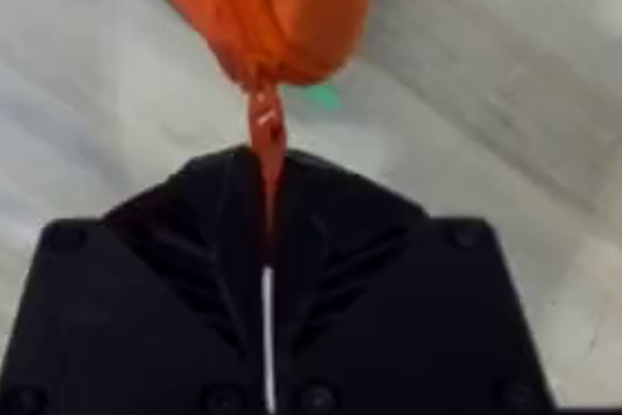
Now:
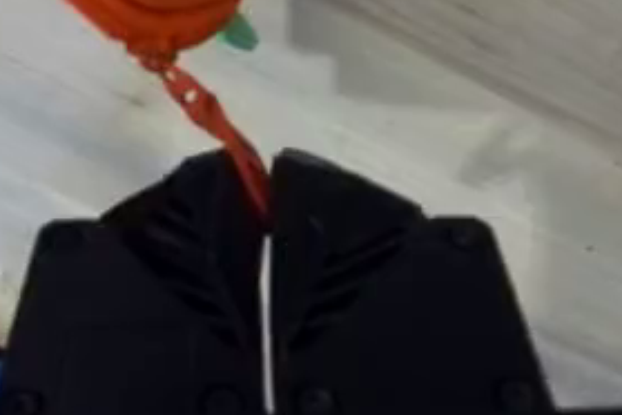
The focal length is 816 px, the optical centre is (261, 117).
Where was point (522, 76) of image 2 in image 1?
[533, 154]
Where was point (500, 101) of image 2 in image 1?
[510, 173]
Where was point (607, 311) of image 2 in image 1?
[555, 358]
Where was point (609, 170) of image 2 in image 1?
[583, 238]
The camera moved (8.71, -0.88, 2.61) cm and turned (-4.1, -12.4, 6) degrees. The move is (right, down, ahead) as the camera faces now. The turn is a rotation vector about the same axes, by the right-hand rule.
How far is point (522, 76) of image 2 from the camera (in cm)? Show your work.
Match in image 1: (533, 154)
Lens distortion: small
With the camera's turn undone = (533, 154) rotated by (4.1, 12.4, -6) degrees = (748, 55)
Shift in x = 748 - 522 = 226 px
Pixels from centre = 748 - 261 = 487 px
Depth = (focal length * move right - pixels from centre * move ahead) / shift = (816 * 8.71 - 487 * 2.61) / 226 = (7107.36 - 1271.07) / 226 = 5836.29 / 226 = 25.8 cm
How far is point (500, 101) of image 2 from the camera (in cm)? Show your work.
Match in image 1: (510, 173)
Lens distortion: small
With the camera's turn undone = (510, 173) rotated by (4.1, 12.4, -6) degrees = (721, 78)
Shift in x = 721 - 500 = 221 px
Pixels from centre = 721 - 261 = 460 px
Depth = (focal length * move right - pixels from centre * move ahead) / shift = (816 * 8.71 - 460 * 2.61) / 221 = (7107.36 - 1200.6) / 221 = 5906.76 / 221 = 26.7 cm
